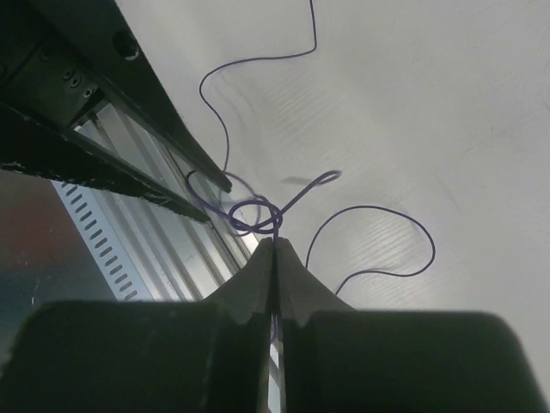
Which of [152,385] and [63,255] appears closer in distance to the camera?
[152,385]

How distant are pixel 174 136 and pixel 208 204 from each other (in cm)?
19.9

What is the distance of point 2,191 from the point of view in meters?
0.383

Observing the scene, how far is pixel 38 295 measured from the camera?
37.4cm

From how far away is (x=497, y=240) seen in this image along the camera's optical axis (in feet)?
0.914

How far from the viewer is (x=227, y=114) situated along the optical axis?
326 millimetres

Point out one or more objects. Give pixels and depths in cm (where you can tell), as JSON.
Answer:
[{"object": "small knot", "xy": [255, 215], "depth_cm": 32.2}, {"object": "thin purple cable", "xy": [377, 207]}]

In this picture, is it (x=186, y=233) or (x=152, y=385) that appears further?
(x=186, y=233)

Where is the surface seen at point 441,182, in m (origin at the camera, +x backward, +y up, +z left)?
(-0.287, 0.024, -0.142)

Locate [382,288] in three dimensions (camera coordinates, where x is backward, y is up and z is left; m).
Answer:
(-0.299, -0.069, -0.095)

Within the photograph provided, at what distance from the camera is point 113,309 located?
0.110 ft

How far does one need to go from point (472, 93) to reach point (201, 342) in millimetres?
323

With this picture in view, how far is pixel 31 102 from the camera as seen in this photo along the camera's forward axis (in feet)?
0.314

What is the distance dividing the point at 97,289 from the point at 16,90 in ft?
1.034

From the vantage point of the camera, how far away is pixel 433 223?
289mm

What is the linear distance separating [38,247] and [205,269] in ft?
0.664

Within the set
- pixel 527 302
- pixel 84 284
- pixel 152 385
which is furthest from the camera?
pixel 84 284

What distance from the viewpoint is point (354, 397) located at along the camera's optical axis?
0.028m
